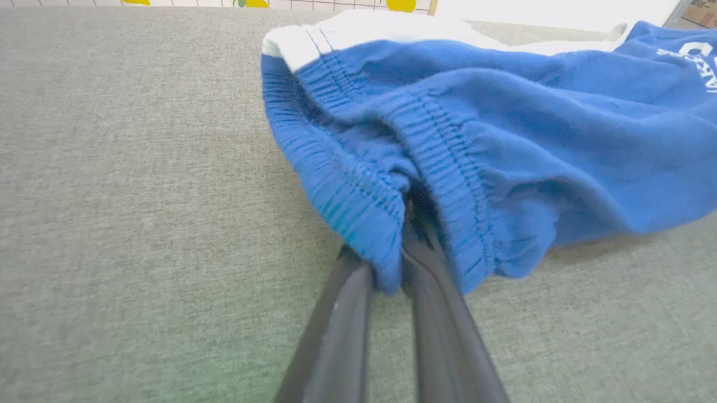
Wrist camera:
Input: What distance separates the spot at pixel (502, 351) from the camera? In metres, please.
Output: ~0.116 metres.
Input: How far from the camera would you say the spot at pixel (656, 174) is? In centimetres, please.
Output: ~12.2 centimetres.
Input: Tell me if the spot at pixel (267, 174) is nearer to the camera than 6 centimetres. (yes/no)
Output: No.
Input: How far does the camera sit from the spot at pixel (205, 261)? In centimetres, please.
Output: ~12.2 centimetres.
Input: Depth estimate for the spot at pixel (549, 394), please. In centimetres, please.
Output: ~11.0 centimetres.
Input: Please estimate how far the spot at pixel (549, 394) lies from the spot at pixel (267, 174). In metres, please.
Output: ~0.139 metres.
